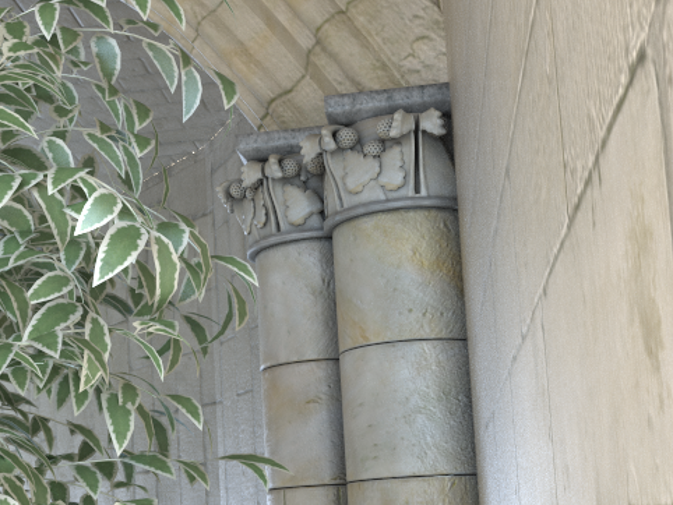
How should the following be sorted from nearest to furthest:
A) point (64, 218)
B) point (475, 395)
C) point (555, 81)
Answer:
point (555, 81) < point (64, 218) < point (475, 395)

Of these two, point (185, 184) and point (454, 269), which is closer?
point (454, 269)

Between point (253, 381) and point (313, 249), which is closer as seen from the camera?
point (313, 249)

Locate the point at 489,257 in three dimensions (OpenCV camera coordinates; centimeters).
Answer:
(15, 1, 129)

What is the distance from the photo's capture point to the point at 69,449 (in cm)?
869

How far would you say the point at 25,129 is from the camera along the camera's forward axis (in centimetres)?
113

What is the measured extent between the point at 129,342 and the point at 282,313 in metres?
5.91

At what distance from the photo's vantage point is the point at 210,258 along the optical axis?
3.59ft

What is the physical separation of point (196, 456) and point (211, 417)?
0.29 m

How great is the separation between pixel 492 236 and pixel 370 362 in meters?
0.96

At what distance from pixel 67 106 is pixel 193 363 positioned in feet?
20.8

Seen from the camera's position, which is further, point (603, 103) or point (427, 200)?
point (427, 200)

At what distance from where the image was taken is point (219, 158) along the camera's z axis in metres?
7.25

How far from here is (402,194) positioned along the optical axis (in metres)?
2.18

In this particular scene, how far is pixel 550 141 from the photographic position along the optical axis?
649 millimetres

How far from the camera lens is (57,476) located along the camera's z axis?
28.9ft

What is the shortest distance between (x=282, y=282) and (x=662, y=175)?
1999 mm

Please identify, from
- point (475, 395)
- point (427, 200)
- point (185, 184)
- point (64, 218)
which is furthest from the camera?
point (185, 184)

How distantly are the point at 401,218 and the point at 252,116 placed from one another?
20.2 inches

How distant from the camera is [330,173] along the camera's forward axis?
7.35ft

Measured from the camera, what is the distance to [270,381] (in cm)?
235

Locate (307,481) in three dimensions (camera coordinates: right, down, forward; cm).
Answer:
(-5, 42, 225)

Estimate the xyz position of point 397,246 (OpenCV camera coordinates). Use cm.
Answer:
(10, -1, 217)
